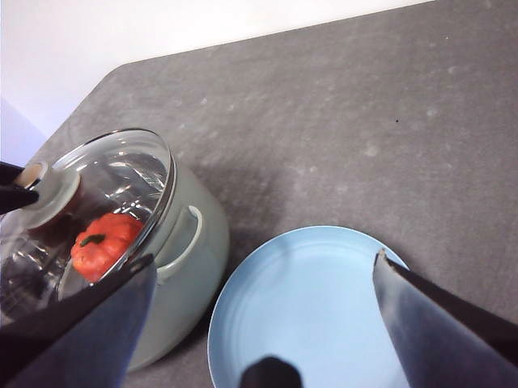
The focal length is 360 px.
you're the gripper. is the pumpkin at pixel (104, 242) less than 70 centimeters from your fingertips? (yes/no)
yes
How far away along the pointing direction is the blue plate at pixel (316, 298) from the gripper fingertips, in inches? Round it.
about 7 inches
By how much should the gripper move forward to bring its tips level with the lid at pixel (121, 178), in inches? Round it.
about 13 inches
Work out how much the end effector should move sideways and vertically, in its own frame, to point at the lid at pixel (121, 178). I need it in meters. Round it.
left 0.18 meters, down 0.08 meters
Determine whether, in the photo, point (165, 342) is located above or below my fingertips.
below
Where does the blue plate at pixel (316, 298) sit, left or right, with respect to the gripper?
right
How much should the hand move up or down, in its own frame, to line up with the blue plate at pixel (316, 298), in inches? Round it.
down 6 inches
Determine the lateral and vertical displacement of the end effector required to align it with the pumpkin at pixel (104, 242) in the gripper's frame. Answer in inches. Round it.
left 6 inches, down 4 inches
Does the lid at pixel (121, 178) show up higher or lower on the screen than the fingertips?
higher
